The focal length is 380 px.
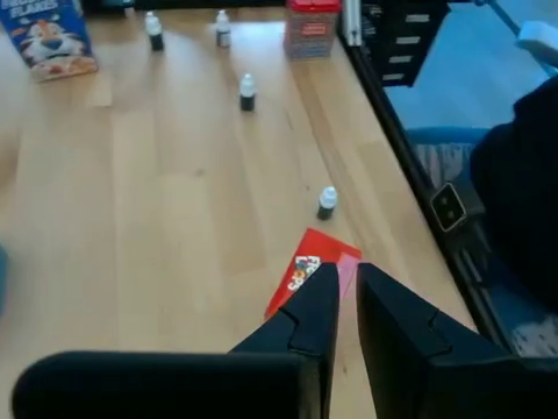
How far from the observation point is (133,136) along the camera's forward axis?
45.0 cm

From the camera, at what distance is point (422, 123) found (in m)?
1.621

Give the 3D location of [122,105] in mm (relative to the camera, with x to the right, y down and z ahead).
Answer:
(-189, -127, 474)

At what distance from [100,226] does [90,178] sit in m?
0.061

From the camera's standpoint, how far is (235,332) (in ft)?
1.130

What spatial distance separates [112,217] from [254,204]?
14.4cm

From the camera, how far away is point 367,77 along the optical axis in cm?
53.8

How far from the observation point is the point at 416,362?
2.29 inches

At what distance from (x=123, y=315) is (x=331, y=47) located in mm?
440

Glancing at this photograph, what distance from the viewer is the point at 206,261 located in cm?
37.8

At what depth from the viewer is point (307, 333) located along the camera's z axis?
0.065m

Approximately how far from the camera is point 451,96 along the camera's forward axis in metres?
1.740

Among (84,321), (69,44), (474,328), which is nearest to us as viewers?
(84,321)

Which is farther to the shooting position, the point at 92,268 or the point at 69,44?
the point at 69,44

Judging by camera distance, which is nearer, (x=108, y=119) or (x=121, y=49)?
(x=108, y=119)

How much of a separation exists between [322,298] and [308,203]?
0.344 meters

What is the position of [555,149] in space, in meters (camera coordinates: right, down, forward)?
(0.388, -0.084, 0.495)
